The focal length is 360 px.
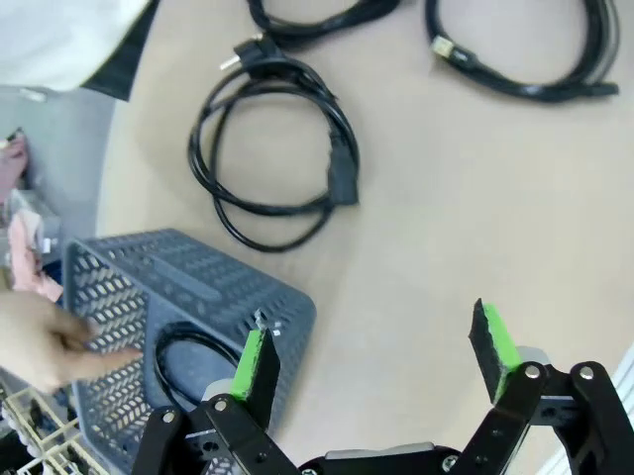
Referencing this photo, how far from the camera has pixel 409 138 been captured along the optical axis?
0.907 feet

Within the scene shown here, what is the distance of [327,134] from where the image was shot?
0.30m

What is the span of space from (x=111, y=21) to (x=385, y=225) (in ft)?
1.22

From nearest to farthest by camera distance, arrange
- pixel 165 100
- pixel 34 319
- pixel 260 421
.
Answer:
pixel 260 421, pixel 34 319, pixel 165 100

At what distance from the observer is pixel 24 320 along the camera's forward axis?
0.720ft

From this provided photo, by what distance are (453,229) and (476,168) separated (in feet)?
0.17

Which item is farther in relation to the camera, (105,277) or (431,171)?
(105,277)

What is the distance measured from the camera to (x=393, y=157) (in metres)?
0.28

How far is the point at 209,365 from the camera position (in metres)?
0.39

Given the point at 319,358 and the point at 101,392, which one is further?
the point at 101,392

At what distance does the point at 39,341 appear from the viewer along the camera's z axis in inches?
8.72

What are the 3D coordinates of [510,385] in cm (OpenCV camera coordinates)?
(5.4, 4.0, 8.4)

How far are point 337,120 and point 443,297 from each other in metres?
0.17

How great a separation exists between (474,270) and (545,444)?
0.707 feet

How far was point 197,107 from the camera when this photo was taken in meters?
0.34

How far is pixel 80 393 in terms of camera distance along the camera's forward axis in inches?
13.13

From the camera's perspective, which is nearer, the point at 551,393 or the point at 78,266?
the point at 551,393

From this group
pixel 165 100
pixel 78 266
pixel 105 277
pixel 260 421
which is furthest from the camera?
pixel 165 100

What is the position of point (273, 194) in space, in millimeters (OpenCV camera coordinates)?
(-41, -45, 327)

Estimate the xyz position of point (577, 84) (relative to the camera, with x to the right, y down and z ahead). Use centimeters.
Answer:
(20.4, -12.5, 21.0)

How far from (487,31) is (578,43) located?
83 millimetres

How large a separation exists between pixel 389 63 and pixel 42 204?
7.960 feet

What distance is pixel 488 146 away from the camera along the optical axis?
256 millimetres
